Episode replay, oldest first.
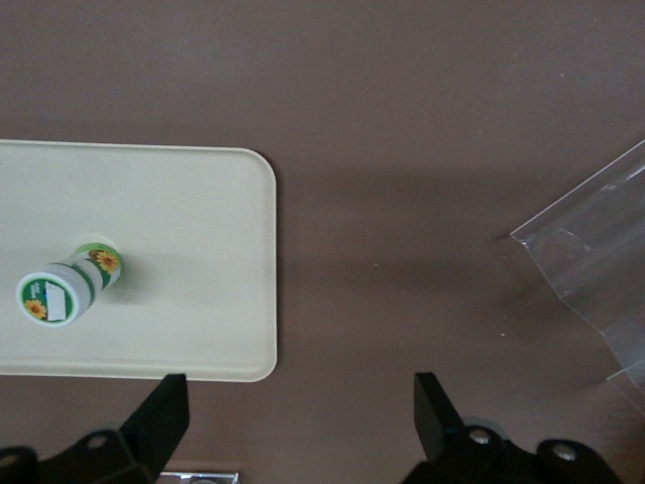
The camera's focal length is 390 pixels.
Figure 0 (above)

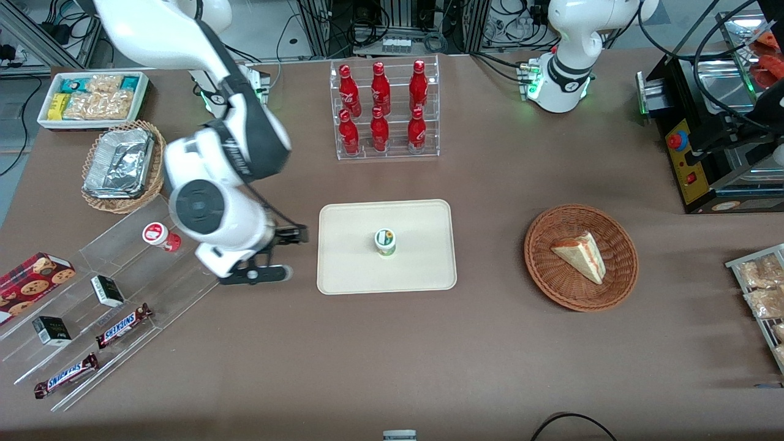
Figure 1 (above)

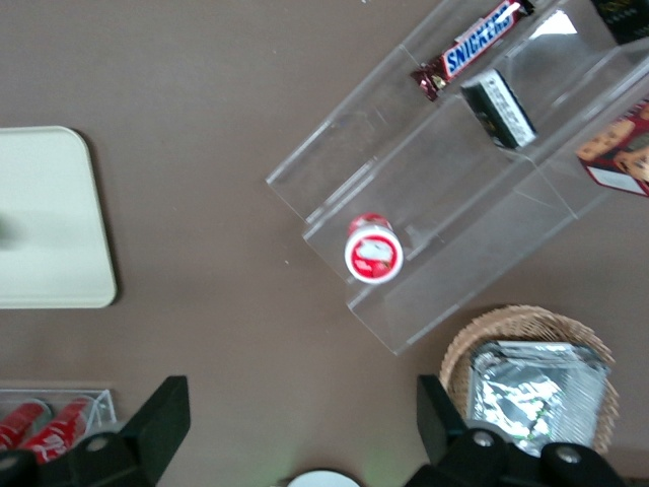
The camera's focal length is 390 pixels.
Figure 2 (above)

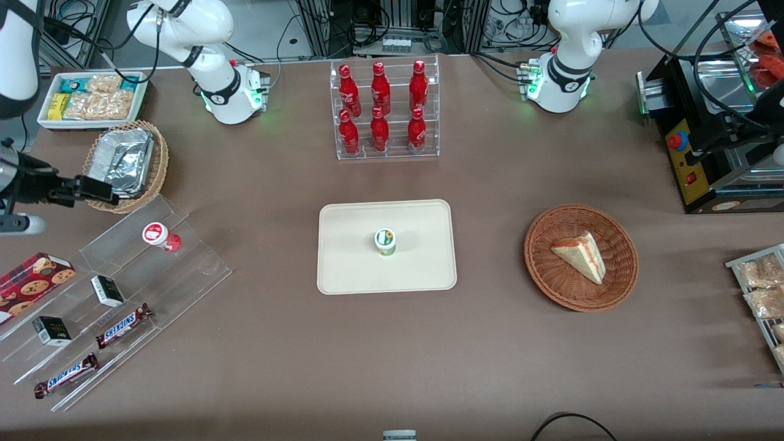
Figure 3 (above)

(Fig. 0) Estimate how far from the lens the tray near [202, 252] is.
about 41.2 cm
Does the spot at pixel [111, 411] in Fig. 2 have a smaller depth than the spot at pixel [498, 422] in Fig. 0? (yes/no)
no
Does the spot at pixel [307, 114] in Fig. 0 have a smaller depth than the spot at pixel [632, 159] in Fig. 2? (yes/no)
no
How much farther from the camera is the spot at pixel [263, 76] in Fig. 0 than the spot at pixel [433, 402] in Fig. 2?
24.6 cm
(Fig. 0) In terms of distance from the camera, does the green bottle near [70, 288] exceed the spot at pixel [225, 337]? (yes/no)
no
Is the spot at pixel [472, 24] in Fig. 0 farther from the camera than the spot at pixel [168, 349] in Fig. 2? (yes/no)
no
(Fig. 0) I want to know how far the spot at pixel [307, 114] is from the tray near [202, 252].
about 18.0 cm
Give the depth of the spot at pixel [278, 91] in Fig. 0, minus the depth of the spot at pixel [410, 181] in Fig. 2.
-15.4 cm
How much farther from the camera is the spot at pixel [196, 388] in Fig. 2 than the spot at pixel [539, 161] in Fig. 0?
24.8 cm
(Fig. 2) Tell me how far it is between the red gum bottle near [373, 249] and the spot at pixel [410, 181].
about 18.2 cm
